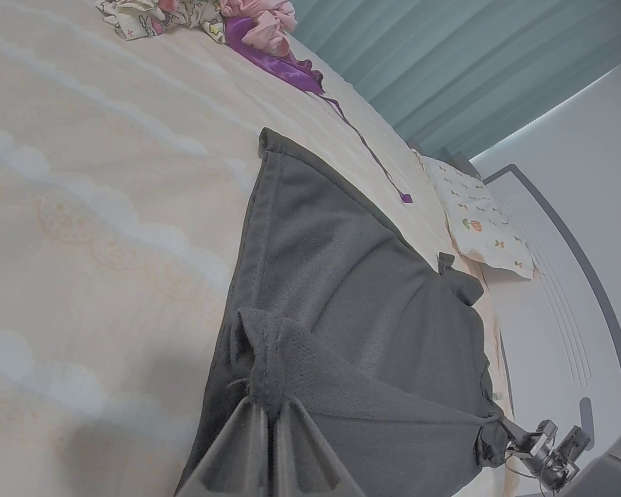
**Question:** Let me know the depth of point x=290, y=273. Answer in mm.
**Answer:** 149

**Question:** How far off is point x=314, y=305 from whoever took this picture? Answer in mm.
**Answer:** 150

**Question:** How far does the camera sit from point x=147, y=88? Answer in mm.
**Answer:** 145

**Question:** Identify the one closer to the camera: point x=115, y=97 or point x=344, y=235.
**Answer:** point x=115, y=97

